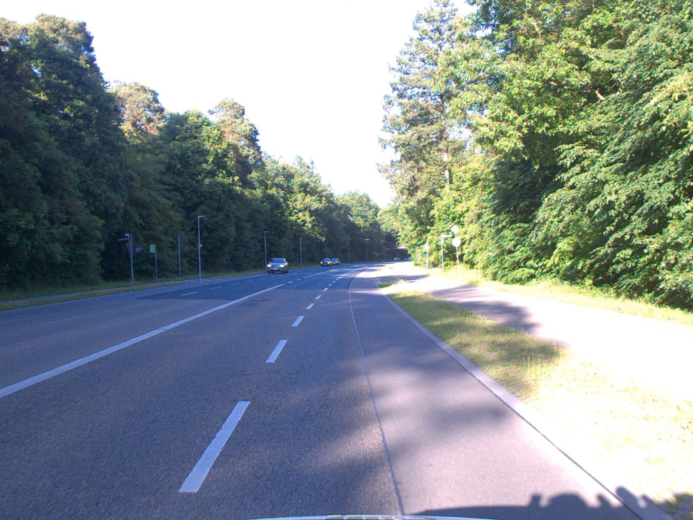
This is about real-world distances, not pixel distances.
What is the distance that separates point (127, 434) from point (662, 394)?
5.80 m

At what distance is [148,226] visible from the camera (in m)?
58.9

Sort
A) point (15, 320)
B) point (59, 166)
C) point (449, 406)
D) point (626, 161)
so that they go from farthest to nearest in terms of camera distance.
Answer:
point (59, 166)
point (626, 161)
point (15, 320)
point (449, 406)

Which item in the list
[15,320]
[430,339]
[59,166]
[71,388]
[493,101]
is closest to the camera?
[71,388]

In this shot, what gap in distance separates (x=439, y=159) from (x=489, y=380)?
2587 inches

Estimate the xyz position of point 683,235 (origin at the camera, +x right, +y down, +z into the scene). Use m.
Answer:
(7.88, -0.53, 16.36)

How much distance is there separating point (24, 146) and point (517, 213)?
2382 centimetres

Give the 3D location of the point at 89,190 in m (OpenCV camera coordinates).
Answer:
(-15.68, -4.07, 42.53)

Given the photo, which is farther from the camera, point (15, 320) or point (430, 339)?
point (15, 320)

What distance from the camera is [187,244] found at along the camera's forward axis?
6578cm

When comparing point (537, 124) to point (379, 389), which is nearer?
point (379, 389)

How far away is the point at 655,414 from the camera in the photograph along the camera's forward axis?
22.6 ft

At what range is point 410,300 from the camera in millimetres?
26973

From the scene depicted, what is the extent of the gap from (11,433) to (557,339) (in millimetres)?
10058

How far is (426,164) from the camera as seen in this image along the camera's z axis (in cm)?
7455

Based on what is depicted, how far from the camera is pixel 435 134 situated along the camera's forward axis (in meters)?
73.0

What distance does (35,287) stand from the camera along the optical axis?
35.1 meters

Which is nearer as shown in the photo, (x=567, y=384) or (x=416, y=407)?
(x=416, y=407)

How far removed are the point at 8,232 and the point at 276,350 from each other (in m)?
21.7

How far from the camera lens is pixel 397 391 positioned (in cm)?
862

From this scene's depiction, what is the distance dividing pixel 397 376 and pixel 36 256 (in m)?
31.2

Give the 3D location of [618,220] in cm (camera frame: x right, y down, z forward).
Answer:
(817, -112, 2104)

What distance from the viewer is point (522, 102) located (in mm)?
25393
